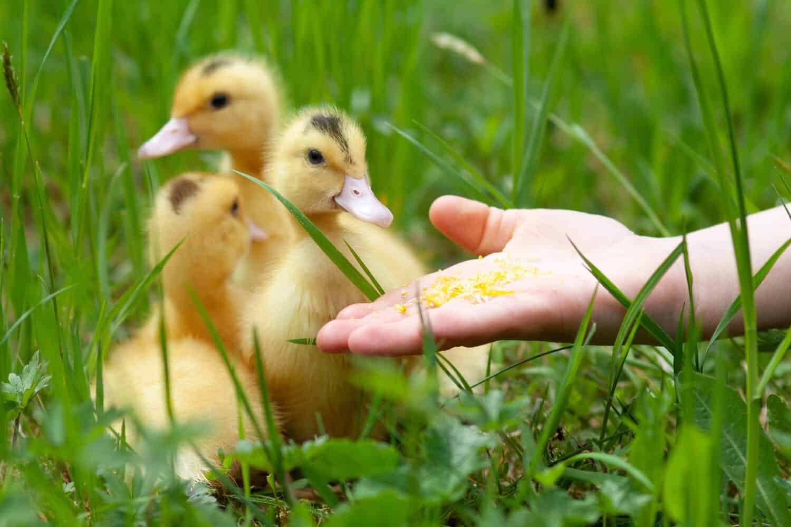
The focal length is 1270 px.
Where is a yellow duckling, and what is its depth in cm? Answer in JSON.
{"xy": [313, 276], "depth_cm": 47.4}
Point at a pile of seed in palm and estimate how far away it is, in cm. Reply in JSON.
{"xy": [474, 284], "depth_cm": 45.0}
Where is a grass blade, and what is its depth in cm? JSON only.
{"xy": [634, 322], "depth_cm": 43.2}
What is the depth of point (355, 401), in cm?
48.8
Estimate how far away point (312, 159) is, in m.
0.479
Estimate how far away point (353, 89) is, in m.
0.659
